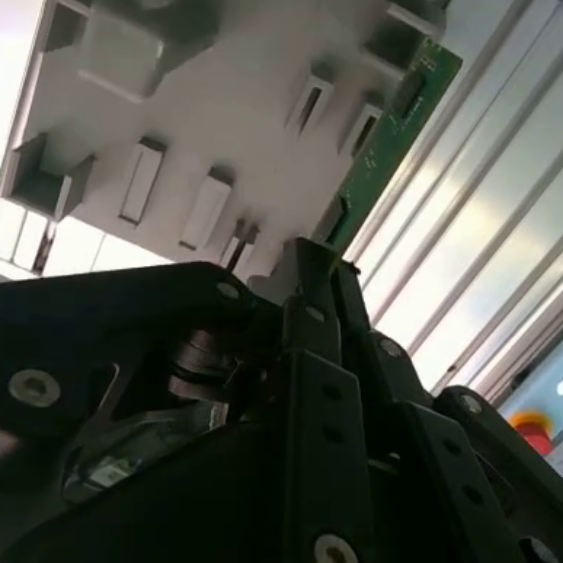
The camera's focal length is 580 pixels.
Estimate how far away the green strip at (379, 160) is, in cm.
15.5
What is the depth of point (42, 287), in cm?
9.1
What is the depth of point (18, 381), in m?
0.074
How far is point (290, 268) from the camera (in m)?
0.148
